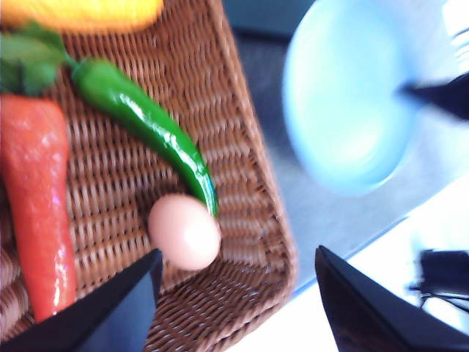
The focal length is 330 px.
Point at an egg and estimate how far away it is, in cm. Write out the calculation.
Location: (183, 229)
Opposite edges: (155, 202), (213, 260)
Apparent size = √((213 − 155)² + (260 − 202)²) = 82 px
Real size ≈ 5.6 cm
Distance from the camera = focal length × real size ÷ apparent size = 330 × 5.6 ÷ 82 = 22.5 cm
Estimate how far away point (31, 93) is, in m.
0.186
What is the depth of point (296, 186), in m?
0.365
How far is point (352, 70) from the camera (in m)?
0.370
